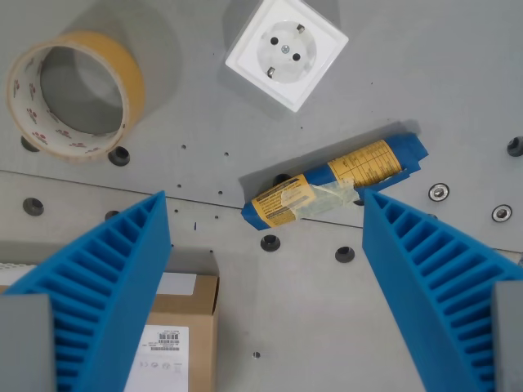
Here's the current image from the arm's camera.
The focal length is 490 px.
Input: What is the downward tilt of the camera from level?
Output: 65 degrees
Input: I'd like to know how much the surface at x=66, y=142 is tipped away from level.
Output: 89 degrees
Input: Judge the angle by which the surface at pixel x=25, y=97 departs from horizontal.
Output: 88 degrees
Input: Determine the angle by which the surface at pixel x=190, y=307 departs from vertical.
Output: 3 degrees
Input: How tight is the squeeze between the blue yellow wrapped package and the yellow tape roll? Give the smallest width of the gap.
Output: 4.2 inches
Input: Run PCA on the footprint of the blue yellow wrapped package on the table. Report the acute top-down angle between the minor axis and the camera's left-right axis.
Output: 66 degrees
